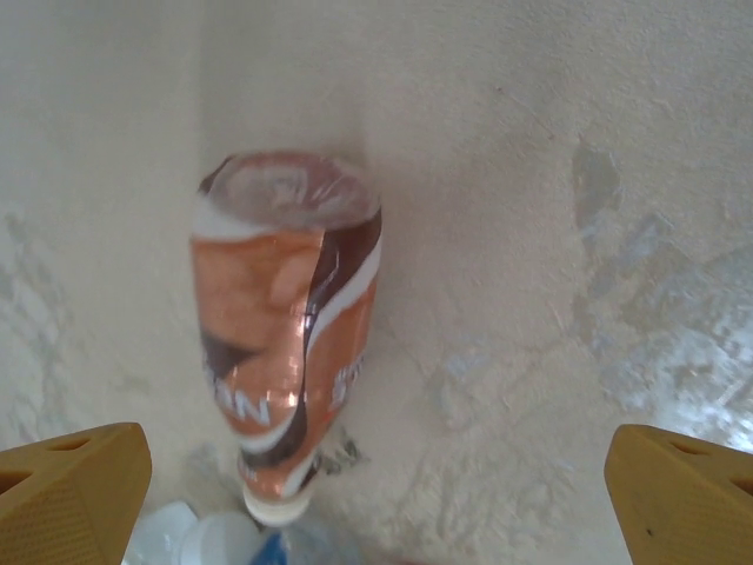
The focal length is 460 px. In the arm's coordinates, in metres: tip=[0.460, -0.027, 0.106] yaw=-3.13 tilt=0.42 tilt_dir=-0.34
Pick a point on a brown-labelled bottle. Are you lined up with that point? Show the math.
Brown-labelled bottle: at (288, 341)
Going straight down, the gripper lands at: (472, 300)
Offset right in the image: about -0.041 m
Offset up in the image: about 0.001 m
Image right, in the arm's axes = (cos(yaw), sin(yaw)) = (cos(-3.13), sin(-3.13)) = (-1.000, -0.012)
Image up, in the arm's axes = (-sin(yaw), cos(yaw)) = (0.012, -1.000)
Move = offset right * image right + offset up * image up = -0.041 * (-1.000, -0.012) + 0.001 * (0.012, -1.000) = (0.041, -0.001) m
Goal = tip + move = (0.460, -0.027) + (0.041, -0.001) = (0.501, -0.028) m
Distance to move = sqrt(0.041^2 + (-0.001)^2) = 0.041 m
Lined up (within 0.02 m)? 0.041 >= 0.02, so no
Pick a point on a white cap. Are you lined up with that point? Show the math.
White cap: at (218, 542)
Going straight down, the gripper lands at: (472, 300)
Offset right in the image: about -0.115 m
Offset up in the image: about -0.141 m
Image right, in the arm's axes = (cos(yaw), sin(yaw)) = (cos(-3.13), sin(-3.13)) = (-1.000, -0.012)
Image up, in the arm's axes = (-sin(yaw), cos(yaw)) = (0.012, -1.000)
Move = offset right * image right + offset up * image up = -0.115 * (-1.000, -0.012) + (-0.141) * (0.012, -1.000) = (0.113, 0.142) m
Goal = tip + move = (0.460, -0.027) + (0.113, 0.142) = (0.573, 0.115) m
Distance to move = sqrt(0.113^2 + 0.142^2) = 0.181 m
Lined up (within 0.02 m)? 0.181 >= 0.02, so no
